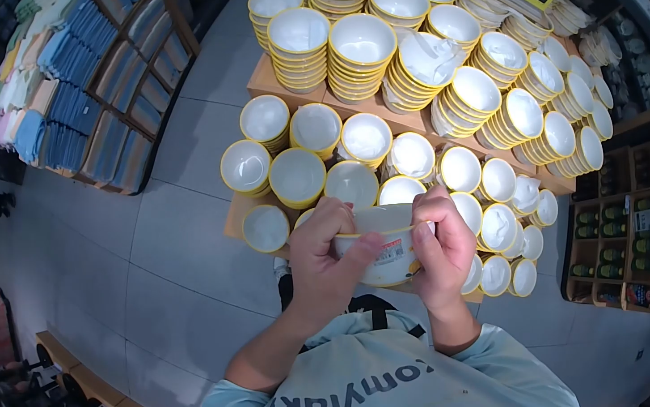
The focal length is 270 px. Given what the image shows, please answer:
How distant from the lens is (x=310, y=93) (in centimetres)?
59.7

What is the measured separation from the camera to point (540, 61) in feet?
1.475

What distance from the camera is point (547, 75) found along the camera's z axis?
45.1 cm

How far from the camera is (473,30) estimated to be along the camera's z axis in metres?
0.440

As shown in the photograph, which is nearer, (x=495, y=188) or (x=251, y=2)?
(x=251, y=2)

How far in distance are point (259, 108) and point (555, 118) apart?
741mm

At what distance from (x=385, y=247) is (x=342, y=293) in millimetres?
55

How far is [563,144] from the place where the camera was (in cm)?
47.5

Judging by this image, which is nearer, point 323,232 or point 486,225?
point 323,232

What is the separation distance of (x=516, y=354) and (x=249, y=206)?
0.691 meters

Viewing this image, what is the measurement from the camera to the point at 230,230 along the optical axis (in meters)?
0.764

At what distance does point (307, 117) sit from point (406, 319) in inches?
20.36

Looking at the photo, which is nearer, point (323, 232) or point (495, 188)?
point (323, 232)

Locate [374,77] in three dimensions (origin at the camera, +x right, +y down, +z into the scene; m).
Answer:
(0.095, -0.258, 0.512)

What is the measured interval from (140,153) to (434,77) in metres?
1.707

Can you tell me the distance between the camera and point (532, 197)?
25.13 inches

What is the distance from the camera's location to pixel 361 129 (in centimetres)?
62.4

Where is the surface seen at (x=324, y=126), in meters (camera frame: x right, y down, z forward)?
(-0.004, -0.180, 0.624)

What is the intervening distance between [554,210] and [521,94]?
46.7 centimetres

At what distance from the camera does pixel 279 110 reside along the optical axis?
65.7 centimetres

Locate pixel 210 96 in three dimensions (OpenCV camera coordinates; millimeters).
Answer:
(-842, -752, 1738)
